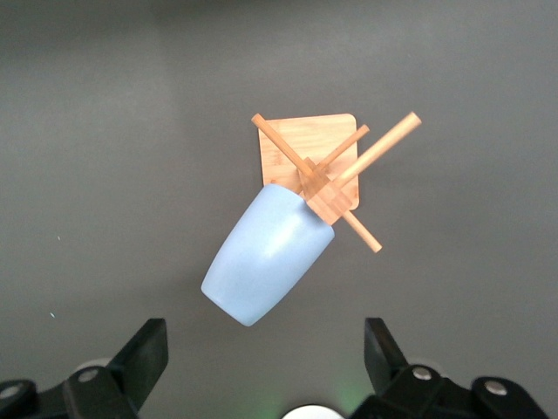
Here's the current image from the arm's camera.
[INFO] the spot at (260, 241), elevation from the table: 0.330 m
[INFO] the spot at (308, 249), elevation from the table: 0.324 m
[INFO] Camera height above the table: 0.587 m
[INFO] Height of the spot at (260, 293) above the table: 0.339 m
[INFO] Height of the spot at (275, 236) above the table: 0.330 m
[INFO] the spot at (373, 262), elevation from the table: 0.000 m
